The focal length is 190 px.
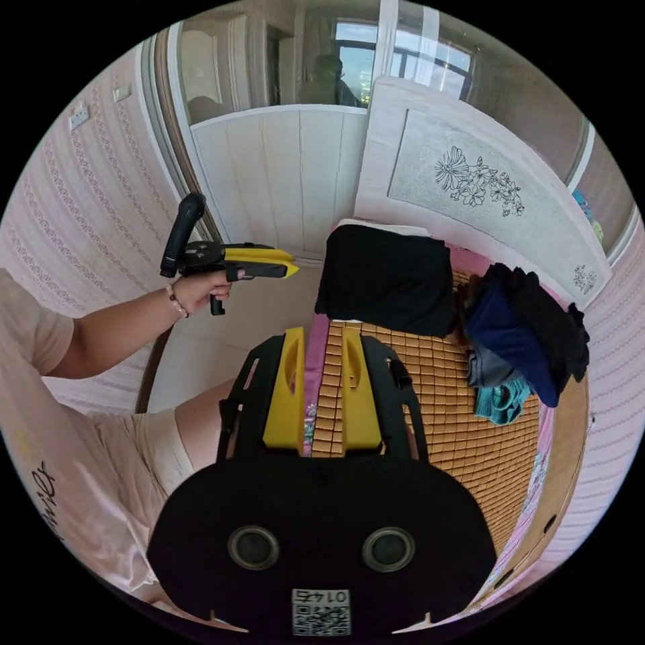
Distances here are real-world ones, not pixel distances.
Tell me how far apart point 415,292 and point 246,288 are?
958mm

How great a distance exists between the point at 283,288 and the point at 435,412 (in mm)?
949

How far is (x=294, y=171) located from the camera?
62.3 centimetres

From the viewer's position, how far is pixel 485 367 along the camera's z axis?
1.118 ft

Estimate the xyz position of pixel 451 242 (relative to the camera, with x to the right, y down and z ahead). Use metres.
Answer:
(0.540, -0.365, 0.640)

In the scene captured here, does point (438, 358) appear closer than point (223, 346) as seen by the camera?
Yes

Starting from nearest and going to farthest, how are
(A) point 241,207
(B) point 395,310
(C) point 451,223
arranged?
(B) point 395,310 < (C) point 451,223 < (A) point 241,207

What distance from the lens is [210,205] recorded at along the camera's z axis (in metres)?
0.79

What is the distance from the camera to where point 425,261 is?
394 mm

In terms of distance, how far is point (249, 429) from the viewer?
6.1 centimetres

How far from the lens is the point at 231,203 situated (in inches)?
30.84

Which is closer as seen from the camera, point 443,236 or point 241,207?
point 443,236

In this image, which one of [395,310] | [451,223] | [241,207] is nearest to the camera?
[395,310]

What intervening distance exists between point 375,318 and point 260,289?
0.85 meters

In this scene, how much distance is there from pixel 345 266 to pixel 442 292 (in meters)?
0.23

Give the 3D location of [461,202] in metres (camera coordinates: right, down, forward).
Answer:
(0.496, -0.458, 0.480)

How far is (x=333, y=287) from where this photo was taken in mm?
364

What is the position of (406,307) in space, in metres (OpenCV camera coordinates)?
(0.169, -0.046, 0.365)

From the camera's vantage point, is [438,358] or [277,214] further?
[277,214]

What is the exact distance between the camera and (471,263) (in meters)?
0.60

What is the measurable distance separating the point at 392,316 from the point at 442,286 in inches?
5.94

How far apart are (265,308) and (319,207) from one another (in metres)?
0.59

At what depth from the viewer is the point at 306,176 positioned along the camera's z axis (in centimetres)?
63.7
